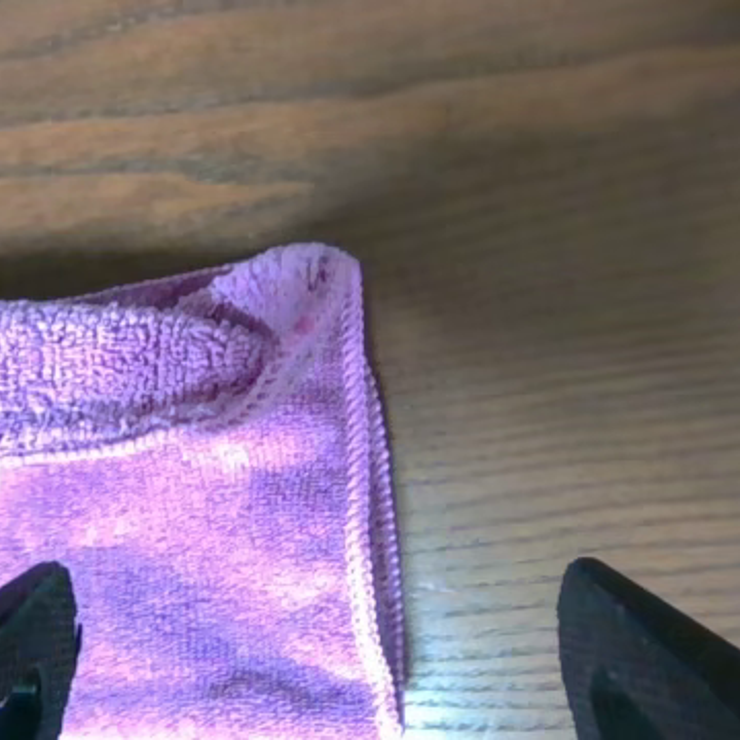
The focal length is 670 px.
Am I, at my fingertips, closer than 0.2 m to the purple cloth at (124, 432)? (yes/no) Yes.
